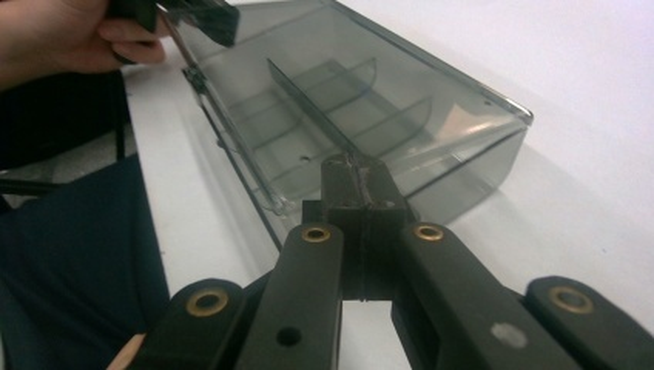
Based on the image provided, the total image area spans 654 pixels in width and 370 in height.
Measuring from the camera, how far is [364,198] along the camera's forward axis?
0.281 feet

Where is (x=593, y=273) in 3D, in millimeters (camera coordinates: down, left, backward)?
(39, -116, -145)

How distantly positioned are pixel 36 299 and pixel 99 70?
20.7 cm

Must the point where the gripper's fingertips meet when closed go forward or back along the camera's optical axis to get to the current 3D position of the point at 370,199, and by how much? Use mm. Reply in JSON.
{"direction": "back", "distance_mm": 27}

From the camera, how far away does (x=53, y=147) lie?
125.3cm

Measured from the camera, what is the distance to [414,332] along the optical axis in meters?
0.069

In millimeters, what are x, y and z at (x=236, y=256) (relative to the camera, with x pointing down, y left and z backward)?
(39, 48, -180)

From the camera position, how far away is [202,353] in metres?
0.047

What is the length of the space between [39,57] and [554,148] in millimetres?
389

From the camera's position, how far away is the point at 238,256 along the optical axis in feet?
0.589

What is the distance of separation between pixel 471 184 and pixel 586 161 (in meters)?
0.080

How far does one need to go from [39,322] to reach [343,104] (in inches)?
11.53

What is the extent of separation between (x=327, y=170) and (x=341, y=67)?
189mm

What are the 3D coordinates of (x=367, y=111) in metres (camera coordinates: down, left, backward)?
(-0.049, -0.028, -0.226)

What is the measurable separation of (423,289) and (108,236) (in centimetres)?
32.6

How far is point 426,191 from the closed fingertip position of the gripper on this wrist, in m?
0.039

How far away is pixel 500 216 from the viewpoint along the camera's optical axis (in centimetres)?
16.9

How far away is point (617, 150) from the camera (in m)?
0.183

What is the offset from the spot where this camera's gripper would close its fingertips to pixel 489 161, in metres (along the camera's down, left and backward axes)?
(-0.017, -0.064, -0.036)

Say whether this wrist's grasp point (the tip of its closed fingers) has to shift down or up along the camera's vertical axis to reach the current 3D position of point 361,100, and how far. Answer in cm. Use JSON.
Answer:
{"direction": "up", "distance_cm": 6.5}

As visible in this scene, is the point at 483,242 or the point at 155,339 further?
the point at 483,242

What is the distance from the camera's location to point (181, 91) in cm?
29.7

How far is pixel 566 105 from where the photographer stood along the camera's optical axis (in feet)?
0.689

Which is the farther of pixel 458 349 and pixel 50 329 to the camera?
pixel 50 329

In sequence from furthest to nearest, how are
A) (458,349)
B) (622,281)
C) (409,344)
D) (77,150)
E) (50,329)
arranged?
1. (77,150)
2. (50,329)
3. (622,281)
4. (409,344)
5. (458,349)

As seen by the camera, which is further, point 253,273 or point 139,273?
point 139,273

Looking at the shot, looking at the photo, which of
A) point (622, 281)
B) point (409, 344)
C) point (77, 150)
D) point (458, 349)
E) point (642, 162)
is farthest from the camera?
point (77, 150)
